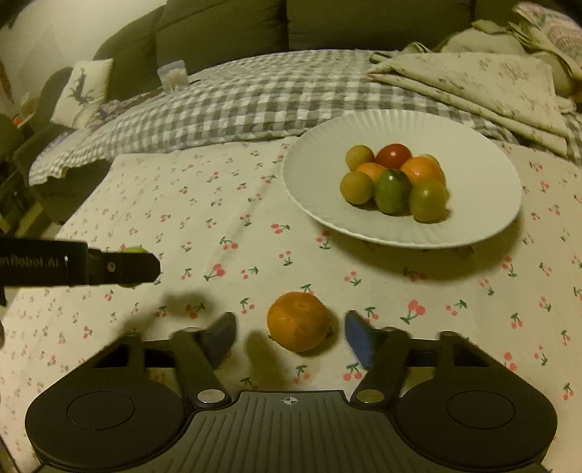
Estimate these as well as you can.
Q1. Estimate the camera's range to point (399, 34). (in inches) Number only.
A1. 20.1

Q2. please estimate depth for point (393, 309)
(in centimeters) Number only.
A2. 16.5

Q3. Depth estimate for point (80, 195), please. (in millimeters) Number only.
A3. 649

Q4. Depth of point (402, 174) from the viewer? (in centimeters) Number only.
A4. 18.6

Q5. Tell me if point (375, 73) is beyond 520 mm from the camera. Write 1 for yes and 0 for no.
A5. 0

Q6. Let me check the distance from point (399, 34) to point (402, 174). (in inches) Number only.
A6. 25.7

